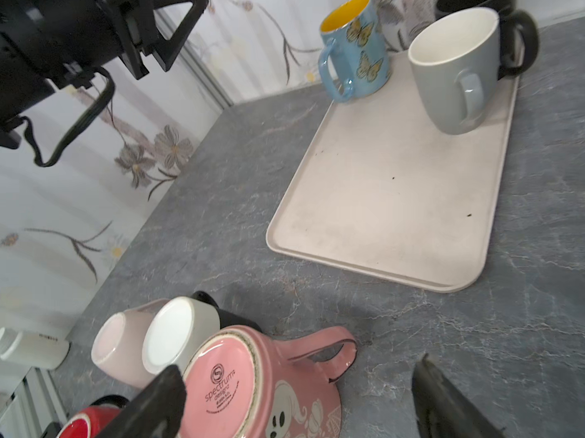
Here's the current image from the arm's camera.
How should I move, left or right, to get my gripper in line with the blue butterfly mug?
Hmm, right.

Say how far the tool tip is from the black handle at <520, 22>.
It's 0.384 m.

How far must the end effector move forward until its tips are level with the blue butterfly mug?
I'd say 0.414 m.

